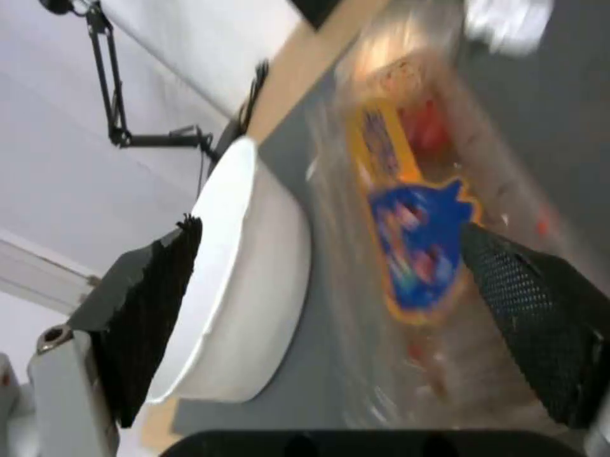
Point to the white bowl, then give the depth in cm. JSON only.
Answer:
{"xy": [236, 286], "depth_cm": 24.0}

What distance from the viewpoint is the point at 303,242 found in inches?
12.03

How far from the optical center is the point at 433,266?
0.187 meters

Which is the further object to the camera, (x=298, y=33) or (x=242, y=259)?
(x=298, y=33)

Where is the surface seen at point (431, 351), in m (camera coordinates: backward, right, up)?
(-0.173, 0.070, -0.052)

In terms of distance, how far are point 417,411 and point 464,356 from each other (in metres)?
0.039

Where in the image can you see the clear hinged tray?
(413, 254)

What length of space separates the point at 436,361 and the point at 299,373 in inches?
5.31

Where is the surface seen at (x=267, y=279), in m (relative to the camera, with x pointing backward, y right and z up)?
(-0.262, -0.034, -0.033)

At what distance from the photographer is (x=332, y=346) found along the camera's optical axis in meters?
0.251

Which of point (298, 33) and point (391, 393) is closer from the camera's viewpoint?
point (391, 393)

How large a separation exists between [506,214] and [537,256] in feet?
0.327

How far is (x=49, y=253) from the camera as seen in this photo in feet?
2.775

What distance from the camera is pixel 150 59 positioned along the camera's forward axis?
826 mm

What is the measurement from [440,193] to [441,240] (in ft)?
0.084

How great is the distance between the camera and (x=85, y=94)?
94.2 centimetres

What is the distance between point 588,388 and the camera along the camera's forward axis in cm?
6.7

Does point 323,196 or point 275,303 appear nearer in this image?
point 275,303

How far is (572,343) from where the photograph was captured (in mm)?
70
